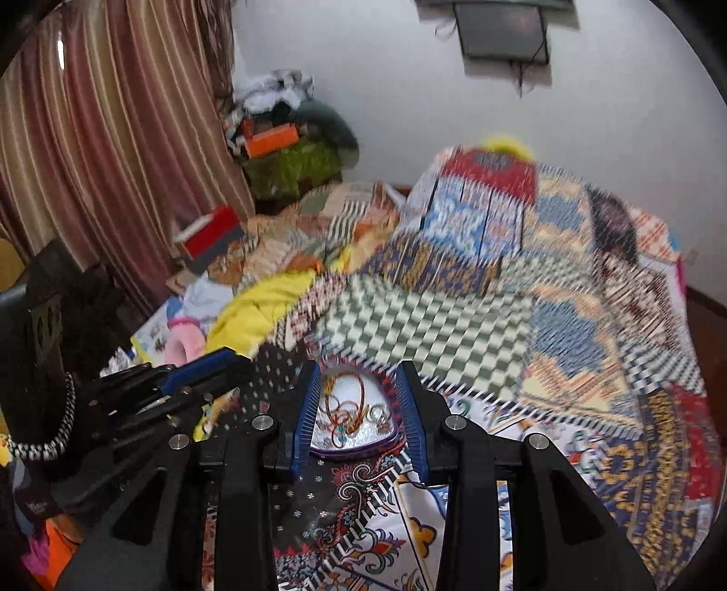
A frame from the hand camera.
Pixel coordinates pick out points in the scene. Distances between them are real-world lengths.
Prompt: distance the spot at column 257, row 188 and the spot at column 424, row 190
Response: 4.3 feet

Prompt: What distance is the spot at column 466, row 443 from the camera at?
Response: 0.2 feet

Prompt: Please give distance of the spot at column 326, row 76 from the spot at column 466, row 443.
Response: 5.9 feet

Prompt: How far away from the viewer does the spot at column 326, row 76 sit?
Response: 4.1 feet

